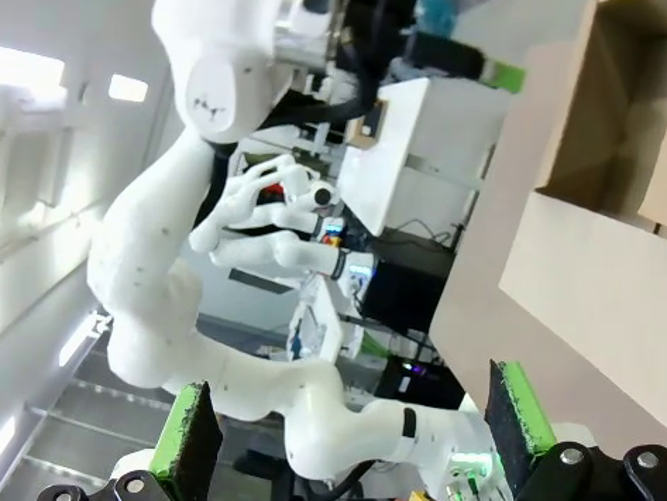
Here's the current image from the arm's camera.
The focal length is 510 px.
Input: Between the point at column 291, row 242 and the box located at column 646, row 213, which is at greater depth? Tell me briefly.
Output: the point at column 291, row 242
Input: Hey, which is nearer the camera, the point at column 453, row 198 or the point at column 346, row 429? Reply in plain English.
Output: The point at column 346, row 429, by the look of it.
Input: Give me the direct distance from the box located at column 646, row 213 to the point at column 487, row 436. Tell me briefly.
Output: Somewhere around 61 centimetres.
